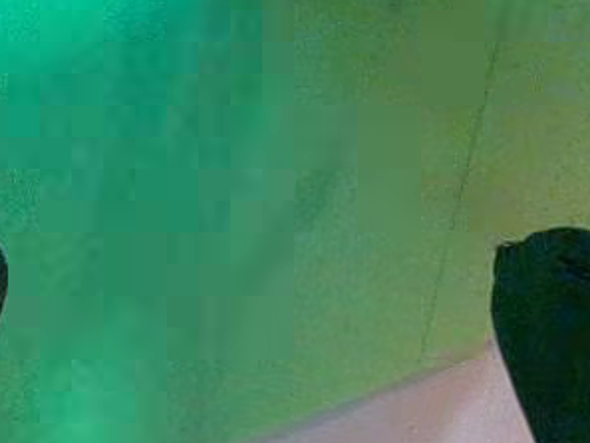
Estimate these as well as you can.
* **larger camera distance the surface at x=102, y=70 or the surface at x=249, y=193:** the surface at x=249, y=193
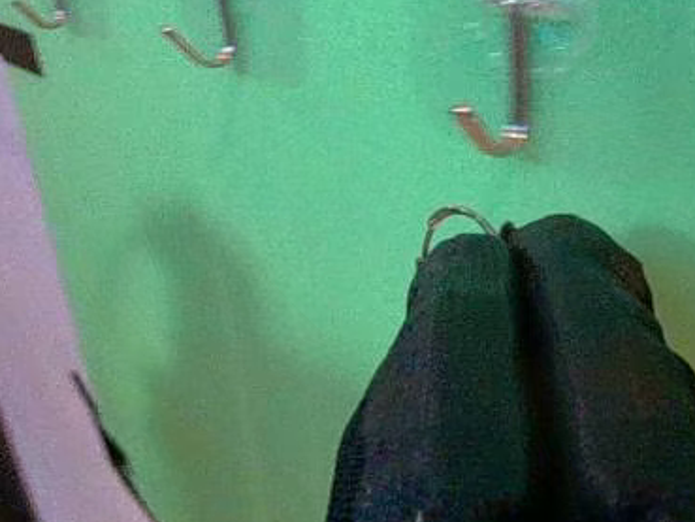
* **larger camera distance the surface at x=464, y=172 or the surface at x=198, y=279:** the surface at x=198, y=279
